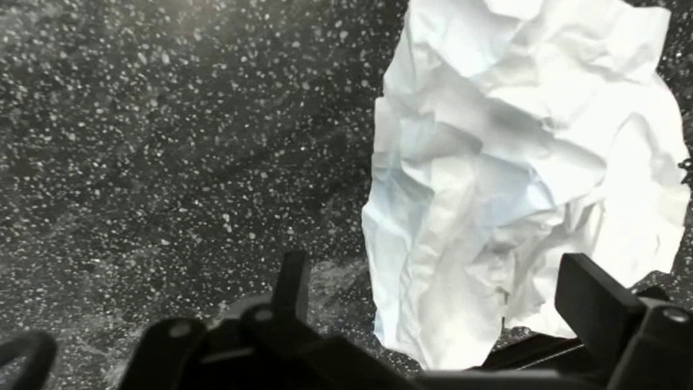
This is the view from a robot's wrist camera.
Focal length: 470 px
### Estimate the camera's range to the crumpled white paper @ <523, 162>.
0.180 metres.

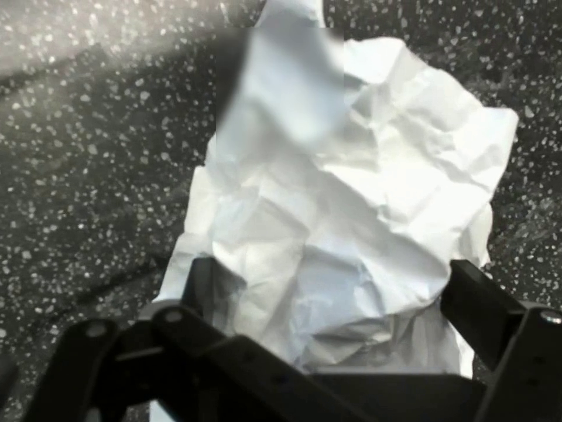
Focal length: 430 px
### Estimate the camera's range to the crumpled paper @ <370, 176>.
0.130 metres.

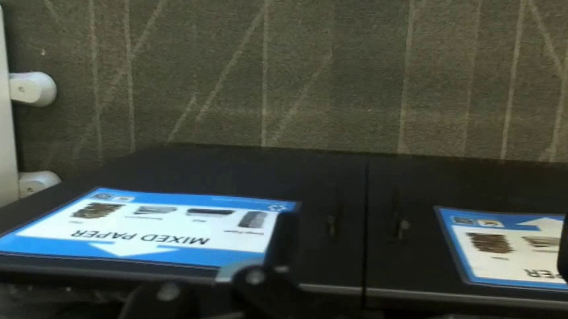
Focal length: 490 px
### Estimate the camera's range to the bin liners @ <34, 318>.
0.551 metres.

